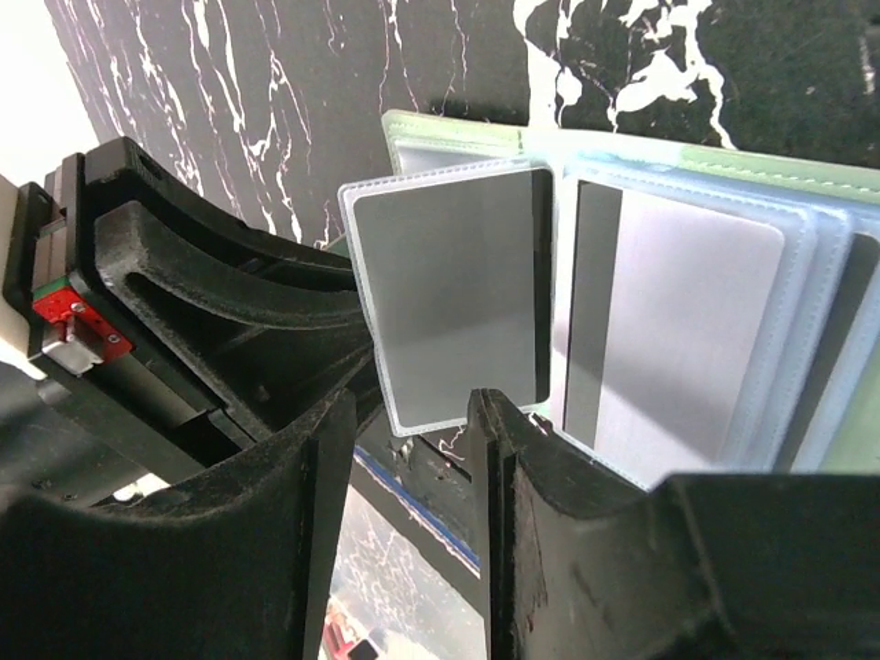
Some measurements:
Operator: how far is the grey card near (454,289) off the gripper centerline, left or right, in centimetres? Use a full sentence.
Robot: Compared with the fingertips, the grey card near (454,289) sits off to the side by 1.3cm to the right.
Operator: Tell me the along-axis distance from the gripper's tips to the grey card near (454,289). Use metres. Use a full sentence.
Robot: Depth-wise, along the approach, the grey card near (454,289) lies in front of the fingers by 0.029m.
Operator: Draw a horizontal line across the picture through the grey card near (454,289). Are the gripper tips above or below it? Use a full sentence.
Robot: In the picture, the gripper tips are below the grey card near (454,289).
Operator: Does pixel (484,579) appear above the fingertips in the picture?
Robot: No.
